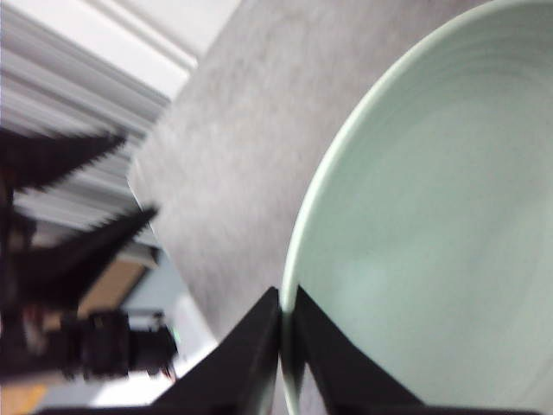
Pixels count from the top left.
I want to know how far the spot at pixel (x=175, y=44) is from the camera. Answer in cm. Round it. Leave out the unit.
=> 135
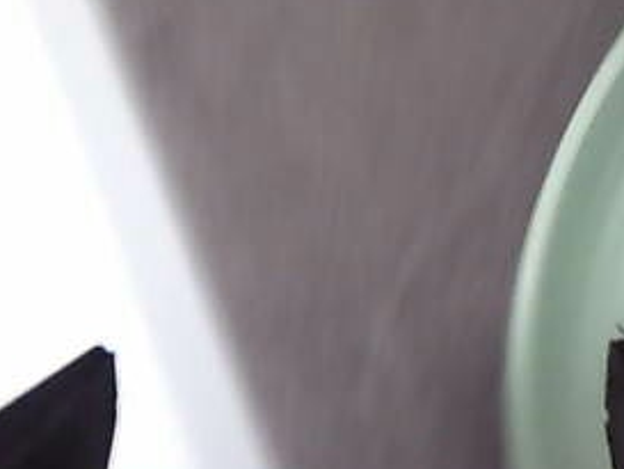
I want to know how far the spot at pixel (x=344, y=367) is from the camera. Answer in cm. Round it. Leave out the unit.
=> 23
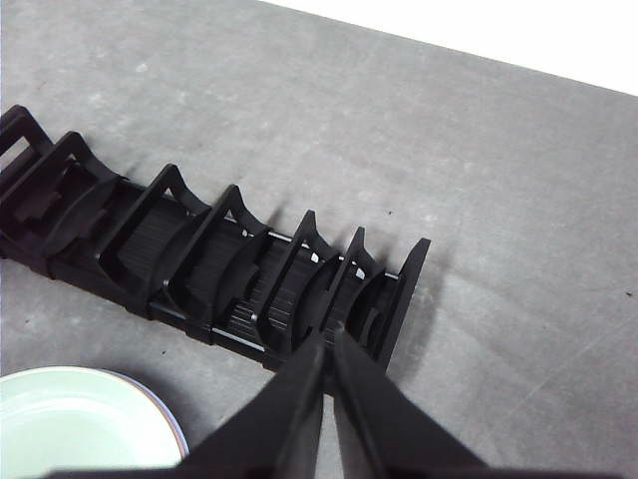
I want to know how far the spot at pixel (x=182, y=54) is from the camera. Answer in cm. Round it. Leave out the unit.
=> 59
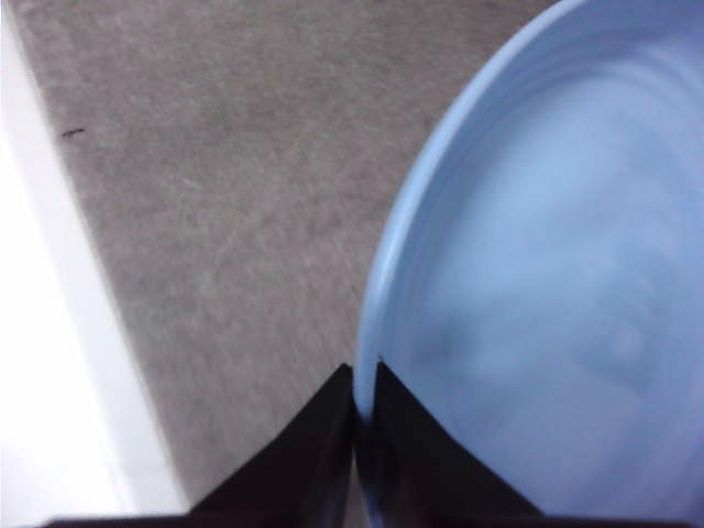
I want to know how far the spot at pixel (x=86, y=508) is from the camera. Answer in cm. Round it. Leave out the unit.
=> 18
